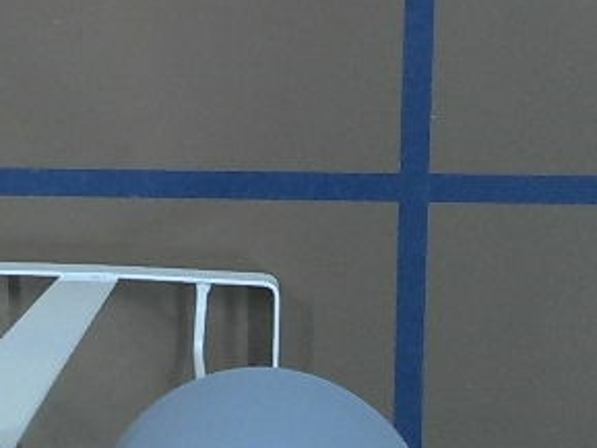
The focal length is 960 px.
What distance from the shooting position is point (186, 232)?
33.9 centimetres

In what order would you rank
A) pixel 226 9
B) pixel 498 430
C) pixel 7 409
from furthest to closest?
pixel 498 430 > pixel 226 9 > pixel 7 409

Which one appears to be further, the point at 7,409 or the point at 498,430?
the point at 498,430

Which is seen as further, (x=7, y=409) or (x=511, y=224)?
(x=511, y=224)

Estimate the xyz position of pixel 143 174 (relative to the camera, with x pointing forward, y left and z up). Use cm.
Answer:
(33.6, 5.5, 1.7)

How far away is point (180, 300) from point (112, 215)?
0.127 feet

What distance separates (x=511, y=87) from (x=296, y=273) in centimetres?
9.7

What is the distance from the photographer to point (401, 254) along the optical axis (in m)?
0.342

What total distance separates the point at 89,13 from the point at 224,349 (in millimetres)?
128

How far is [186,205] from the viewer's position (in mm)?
338

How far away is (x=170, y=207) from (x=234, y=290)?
0.121 feet

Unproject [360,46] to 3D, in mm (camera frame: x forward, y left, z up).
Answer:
(330, -21, 61)

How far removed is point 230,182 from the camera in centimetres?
33.7

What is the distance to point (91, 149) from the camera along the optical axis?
334 millimetres

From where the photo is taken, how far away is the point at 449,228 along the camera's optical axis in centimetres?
34.1

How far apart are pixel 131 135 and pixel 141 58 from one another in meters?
0.027

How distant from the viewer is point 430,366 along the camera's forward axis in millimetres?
348

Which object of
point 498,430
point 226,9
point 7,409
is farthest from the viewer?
point 498,430

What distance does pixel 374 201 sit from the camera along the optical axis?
33.9 centimetres

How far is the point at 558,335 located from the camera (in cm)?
34.7

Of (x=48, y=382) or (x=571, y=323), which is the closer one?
(x=48, y=382)

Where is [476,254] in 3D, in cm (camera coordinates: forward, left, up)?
(34.2, -6.1, -1.0)

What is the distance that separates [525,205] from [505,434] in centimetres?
8.1
